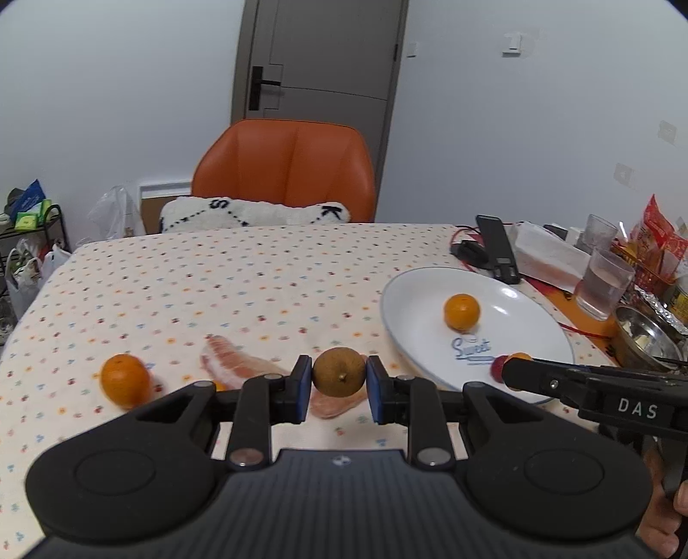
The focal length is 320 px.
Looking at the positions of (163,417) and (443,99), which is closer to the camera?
(163,417)

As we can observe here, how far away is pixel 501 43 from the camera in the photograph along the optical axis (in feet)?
2.734

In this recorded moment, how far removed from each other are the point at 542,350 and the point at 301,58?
164.2 centimetres

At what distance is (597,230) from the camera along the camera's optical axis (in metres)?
0.487

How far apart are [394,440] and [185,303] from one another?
244mm

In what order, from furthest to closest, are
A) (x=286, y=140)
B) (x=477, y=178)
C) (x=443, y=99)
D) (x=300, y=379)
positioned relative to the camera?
1. (x=443, y=99)
2. (x=477, y=178)
3. (x=286, y=140)
4. (x=300, y=379)

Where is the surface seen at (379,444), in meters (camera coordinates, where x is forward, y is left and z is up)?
(0.205, -0.027, -0.110)

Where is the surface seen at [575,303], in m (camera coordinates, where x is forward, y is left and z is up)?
(0.428, -0.387, -0.026)

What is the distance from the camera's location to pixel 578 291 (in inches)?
16.81

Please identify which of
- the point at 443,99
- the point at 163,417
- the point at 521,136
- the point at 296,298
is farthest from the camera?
the point at 443,99

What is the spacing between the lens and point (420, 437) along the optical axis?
0.068 meters

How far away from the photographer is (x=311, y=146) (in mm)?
773

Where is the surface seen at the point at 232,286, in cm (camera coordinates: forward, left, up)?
(34.7, 12.3, 0.1)

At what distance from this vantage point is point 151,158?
1.314 metres

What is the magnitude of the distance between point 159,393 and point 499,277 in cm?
44.7

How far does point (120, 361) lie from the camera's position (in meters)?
0.187

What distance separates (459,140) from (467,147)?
6.2cm

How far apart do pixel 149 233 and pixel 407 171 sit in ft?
4.509

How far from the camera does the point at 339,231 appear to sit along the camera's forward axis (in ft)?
1.714

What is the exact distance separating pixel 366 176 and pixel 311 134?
0.668 feet

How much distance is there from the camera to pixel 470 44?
97.4 cm

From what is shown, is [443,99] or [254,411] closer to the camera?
[254,411]

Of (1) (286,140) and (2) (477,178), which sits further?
(2) (477,178)
